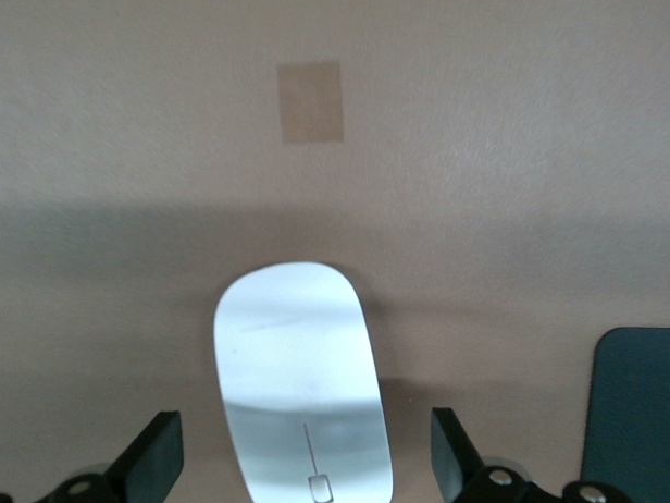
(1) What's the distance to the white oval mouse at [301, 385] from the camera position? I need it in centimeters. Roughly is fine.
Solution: 16 cm
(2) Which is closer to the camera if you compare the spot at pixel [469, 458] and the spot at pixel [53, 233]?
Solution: The spot at pixel [469, 458]
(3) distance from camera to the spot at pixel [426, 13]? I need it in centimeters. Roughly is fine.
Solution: 16 cm
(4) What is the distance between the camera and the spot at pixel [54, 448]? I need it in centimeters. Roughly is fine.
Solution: 18 cm
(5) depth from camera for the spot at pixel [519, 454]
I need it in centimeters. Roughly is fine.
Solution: 18 cm
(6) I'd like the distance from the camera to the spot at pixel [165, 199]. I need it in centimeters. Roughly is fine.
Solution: 17 cm
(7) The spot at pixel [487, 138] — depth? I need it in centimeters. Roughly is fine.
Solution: 16 cm
